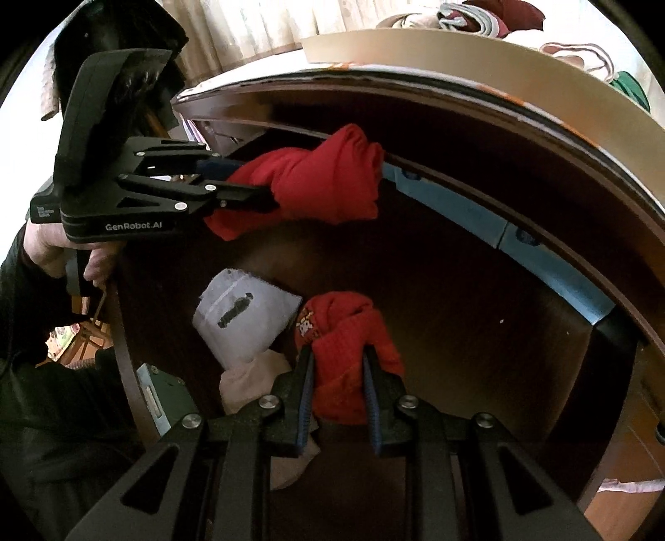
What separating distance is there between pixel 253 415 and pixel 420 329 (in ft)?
0.470

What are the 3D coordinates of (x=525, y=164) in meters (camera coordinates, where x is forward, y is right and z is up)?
(0.075, 0.081, 0.052)

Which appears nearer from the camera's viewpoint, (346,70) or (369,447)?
(346,70)

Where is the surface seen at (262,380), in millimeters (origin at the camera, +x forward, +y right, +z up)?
(146, -45, -58)

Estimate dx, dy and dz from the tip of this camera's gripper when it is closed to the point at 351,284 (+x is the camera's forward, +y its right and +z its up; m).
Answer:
(0.082, 0.013, 0.038)

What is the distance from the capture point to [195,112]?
32.3 cm

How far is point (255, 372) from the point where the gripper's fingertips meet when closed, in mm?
56

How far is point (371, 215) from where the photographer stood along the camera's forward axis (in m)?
0.145

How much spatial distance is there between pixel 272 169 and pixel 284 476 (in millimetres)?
200

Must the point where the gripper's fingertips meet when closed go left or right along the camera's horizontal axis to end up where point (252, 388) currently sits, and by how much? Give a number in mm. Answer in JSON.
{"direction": "left", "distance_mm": 52}

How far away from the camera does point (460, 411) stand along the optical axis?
0.142 meters

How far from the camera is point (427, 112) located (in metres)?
0.095

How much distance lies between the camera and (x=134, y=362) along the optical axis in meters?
0.120

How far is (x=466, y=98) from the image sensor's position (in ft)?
0.238

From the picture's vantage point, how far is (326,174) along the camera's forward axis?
0.131 m

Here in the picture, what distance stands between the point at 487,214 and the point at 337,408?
19.5cm

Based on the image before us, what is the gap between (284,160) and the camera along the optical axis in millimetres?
150

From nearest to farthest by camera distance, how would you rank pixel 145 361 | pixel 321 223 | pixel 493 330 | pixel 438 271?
pixel 145 361
pixel 493 330
pixel 438 271
pixel 321 223

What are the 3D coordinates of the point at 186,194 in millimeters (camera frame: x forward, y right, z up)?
(127, -89, 55)

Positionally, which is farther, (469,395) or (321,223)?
(321,223)

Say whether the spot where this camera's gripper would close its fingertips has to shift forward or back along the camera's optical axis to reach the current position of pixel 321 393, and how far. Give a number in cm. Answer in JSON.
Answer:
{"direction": "back", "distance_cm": 2.8}

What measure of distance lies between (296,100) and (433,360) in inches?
8.58

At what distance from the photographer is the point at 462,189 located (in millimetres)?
128

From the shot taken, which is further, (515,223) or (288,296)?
(288,296)

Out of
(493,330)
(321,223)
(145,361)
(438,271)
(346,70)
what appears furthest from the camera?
(321,223)

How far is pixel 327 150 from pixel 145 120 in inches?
53.59

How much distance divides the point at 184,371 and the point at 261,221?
139 millimetres
